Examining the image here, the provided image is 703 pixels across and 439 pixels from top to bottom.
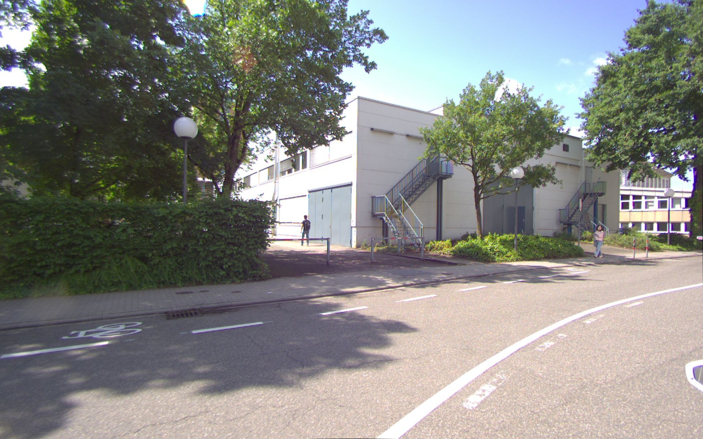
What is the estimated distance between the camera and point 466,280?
31.8ft

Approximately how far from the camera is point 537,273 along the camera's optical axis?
36.2 ft

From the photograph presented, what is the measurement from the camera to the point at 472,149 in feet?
53.1

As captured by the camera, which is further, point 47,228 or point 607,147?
point 607,147

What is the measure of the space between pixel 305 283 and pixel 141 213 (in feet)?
12.9

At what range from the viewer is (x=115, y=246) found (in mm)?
7820

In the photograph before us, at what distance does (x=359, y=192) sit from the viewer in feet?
64.0

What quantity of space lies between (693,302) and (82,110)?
14285mm

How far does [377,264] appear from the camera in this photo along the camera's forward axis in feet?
40.0

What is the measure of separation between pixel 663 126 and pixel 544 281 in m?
23.4

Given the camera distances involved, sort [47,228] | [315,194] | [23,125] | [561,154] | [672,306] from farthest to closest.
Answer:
[561,154], [315,194], [23,125], [47,228], [672,306]

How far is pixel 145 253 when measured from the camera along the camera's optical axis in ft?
26.3

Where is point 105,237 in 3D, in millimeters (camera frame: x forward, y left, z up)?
(7805, 5390, -324)

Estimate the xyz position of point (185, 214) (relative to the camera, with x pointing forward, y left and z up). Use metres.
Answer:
(8.40, 3.94, 0.16)

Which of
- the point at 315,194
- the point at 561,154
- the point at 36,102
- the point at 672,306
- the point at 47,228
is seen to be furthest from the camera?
the point at 561,154

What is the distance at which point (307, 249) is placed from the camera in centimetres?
1738

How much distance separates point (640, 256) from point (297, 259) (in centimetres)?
1660

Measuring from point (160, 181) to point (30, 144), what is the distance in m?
3.60

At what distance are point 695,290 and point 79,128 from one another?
635 inches

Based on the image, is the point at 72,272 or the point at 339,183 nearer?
the point at 72,272

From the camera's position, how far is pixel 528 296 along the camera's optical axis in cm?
747

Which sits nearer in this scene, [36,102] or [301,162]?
[36,102]

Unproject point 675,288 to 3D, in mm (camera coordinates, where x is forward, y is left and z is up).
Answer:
(8511, -7580, -1497)
